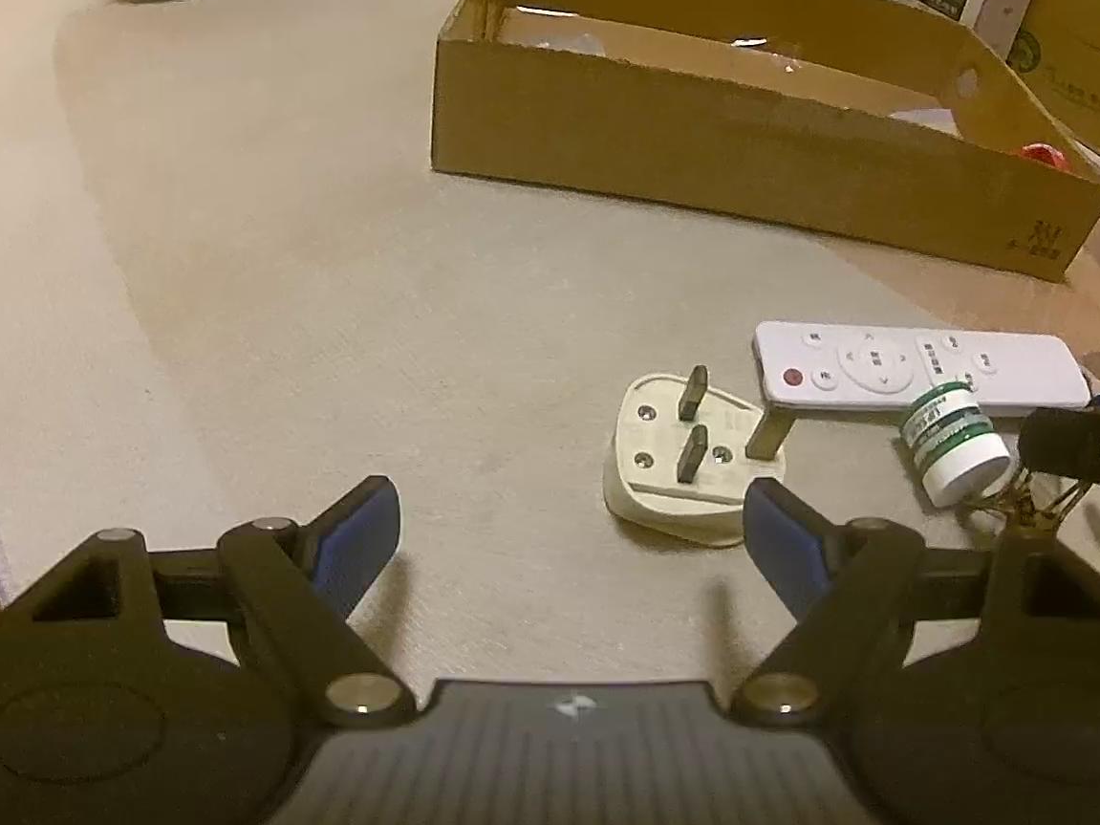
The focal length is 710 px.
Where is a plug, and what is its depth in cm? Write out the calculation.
Location: (679, 470)
Edges: (615, 428), (777, 478)
Apparent size = √((777 − 615)² + (478 − 428)²) = 170 px
Real size ≈ 4.9 cm
Depth = focal length × real size ÷ apparent size = 710 × 4.9 ÷ 170 = 20.5 cm
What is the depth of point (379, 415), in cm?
21.4
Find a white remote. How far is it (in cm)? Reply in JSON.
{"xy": [818, 367], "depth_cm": 24.2}
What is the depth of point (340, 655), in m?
0.065
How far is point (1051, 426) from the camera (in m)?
0.173
